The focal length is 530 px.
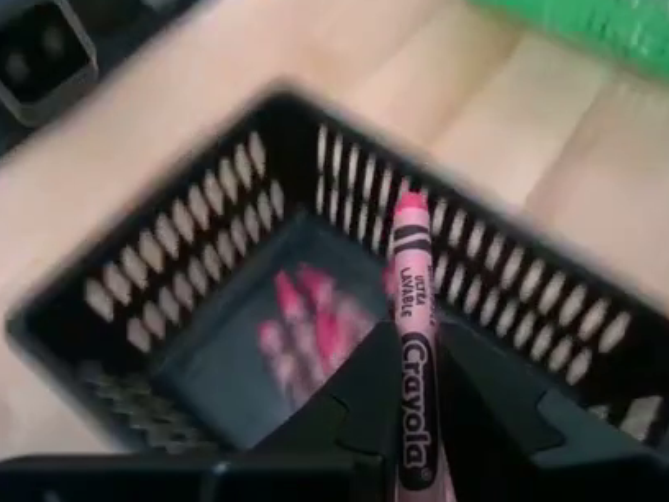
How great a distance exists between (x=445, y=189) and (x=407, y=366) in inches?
2.99

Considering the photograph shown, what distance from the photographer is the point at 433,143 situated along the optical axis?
9.14 inches

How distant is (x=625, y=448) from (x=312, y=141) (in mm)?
147

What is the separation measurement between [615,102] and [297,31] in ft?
0.52

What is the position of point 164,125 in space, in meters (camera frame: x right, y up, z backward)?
(-0.076, 0.057, -0.245)

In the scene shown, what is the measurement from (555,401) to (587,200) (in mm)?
168

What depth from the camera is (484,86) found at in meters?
0.25

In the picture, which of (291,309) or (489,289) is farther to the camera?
(291,309)

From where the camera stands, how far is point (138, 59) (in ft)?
0.87

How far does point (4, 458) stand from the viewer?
181mm

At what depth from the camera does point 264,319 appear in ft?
0.64

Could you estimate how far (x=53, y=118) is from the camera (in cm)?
24.8

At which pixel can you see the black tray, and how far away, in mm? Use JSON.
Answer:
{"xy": [181, 282], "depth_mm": 186}

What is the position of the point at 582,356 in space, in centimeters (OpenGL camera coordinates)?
(7.8, -3.3, -16.1)

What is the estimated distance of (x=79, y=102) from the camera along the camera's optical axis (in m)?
0.25

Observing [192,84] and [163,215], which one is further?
[192,84]

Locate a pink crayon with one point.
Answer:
(412, 365)

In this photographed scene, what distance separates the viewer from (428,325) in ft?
0.34

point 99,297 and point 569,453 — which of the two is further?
point 99,297
